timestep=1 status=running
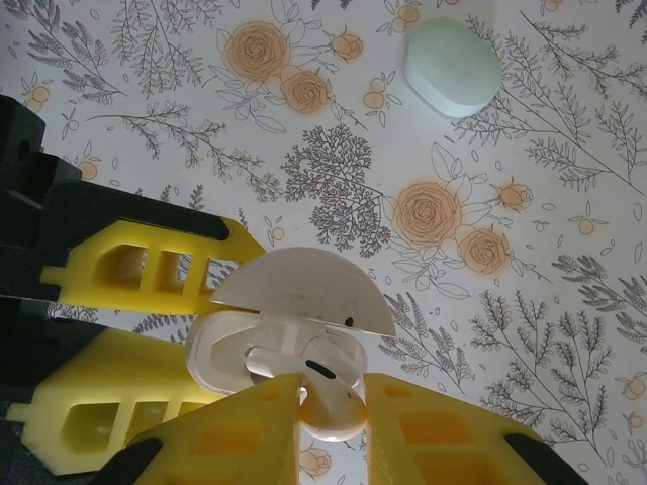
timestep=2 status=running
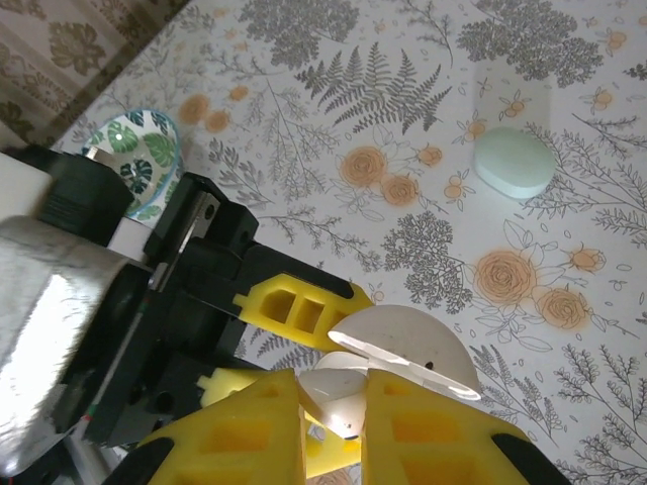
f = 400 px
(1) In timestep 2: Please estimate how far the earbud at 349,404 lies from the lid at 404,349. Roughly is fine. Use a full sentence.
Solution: The segment joining the earbud at 349,404 and the lid at 404,349 has a length of 3 centimetres.
